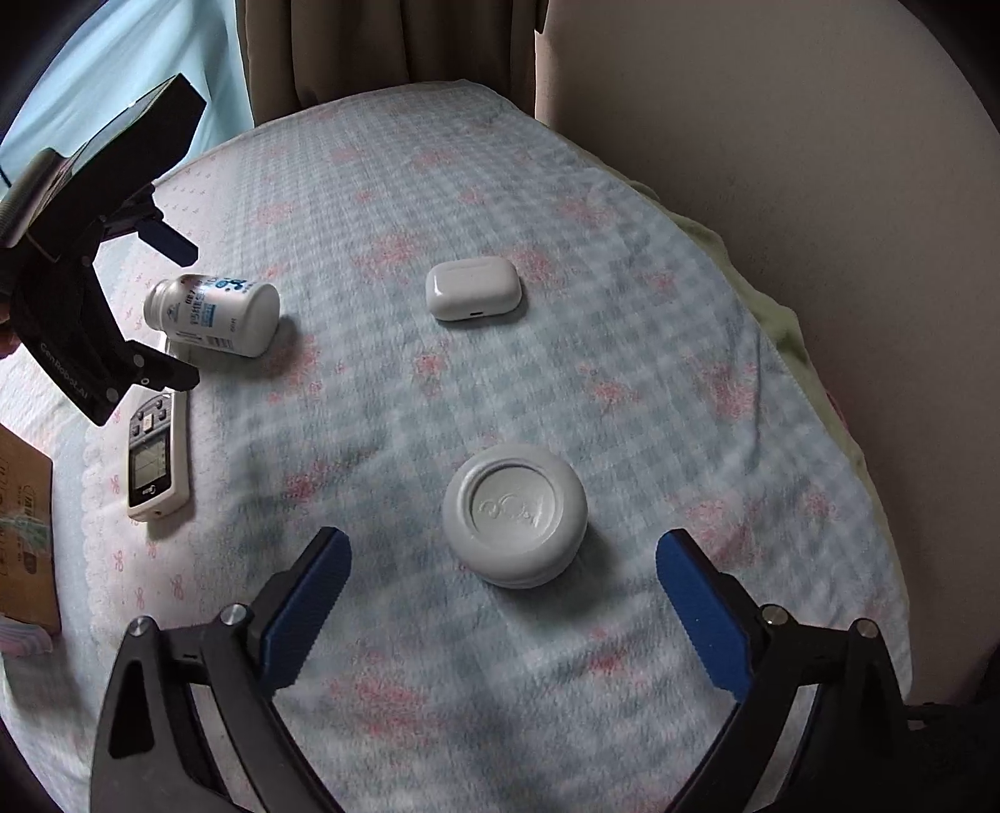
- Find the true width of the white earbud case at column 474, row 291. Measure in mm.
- About 58 mm.
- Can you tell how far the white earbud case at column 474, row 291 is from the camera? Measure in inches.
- About 8.8 in.
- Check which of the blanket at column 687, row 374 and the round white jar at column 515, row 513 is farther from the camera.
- The blanket.
